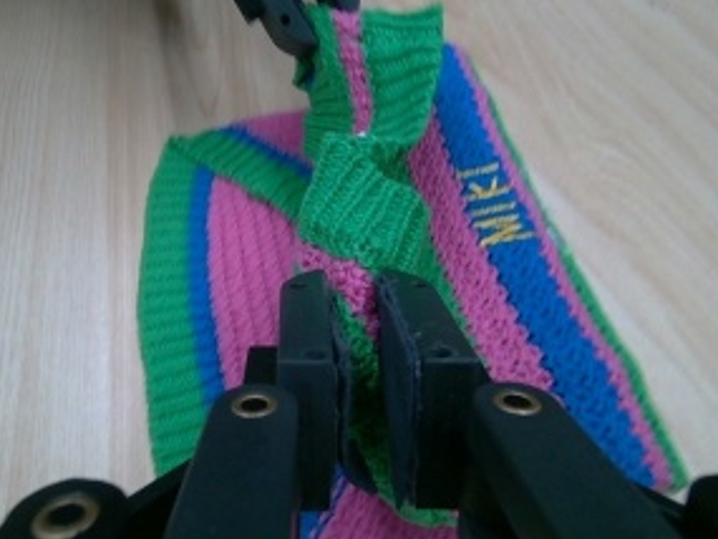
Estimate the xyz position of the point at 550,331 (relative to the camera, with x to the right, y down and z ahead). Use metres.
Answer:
(0.053, 0.017, 0.159)

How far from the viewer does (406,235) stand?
0.12 m

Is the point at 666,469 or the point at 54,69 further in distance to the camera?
the point at 54,69

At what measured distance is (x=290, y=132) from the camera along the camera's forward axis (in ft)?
0.70

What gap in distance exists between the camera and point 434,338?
8.1 cm

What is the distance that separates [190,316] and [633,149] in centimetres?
18.6

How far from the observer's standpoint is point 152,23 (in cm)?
26.5

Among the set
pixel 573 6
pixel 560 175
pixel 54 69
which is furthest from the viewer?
pixel 573 6

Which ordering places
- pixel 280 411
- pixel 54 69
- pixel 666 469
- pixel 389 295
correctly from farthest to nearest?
pixel 54 69 > pixel 666 469 > pixel 389 295 > pixel 280 411

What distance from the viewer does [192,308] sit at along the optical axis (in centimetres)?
17.5

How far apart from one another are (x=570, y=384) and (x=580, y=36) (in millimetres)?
197

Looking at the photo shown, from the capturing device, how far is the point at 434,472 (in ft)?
0.25

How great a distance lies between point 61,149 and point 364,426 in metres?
0.19

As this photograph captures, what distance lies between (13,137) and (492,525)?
0.771 ft

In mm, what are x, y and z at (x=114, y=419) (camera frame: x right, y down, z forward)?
(-72, 44, 155)

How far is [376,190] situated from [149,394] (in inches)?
3.66

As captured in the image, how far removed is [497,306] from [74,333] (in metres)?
0.13

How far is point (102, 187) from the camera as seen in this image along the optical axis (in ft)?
0.67

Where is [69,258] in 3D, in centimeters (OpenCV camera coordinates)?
(-10.2, -0.4, 18.5)

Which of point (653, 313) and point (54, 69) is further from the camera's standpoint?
point (54, 69)

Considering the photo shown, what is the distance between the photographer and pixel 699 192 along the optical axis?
221mm

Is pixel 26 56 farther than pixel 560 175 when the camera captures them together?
Yes

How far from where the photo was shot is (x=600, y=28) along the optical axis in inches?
10.98
